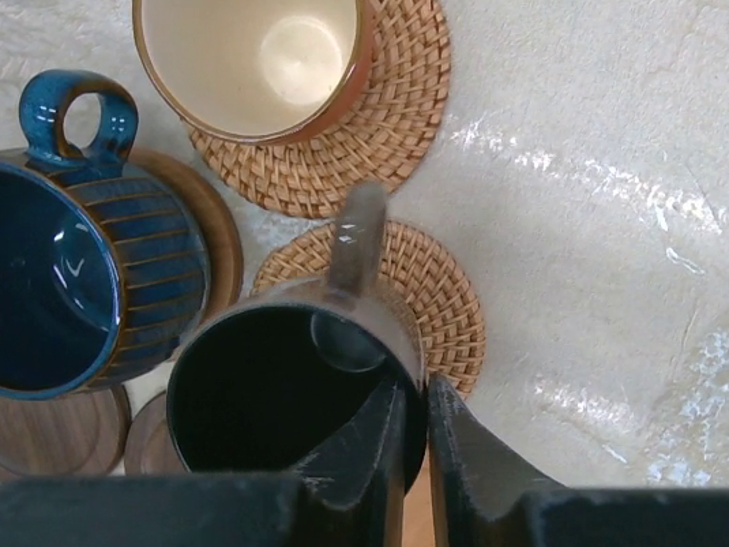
**Poking the dark brown coaster at <71, 435> so it moves toward the image's vertical centre line: left or right side?**
Left

**Pulling the dark brown coaster at <71, 435> toward the side edge of the photo it's farthest from: right or left?**
Right

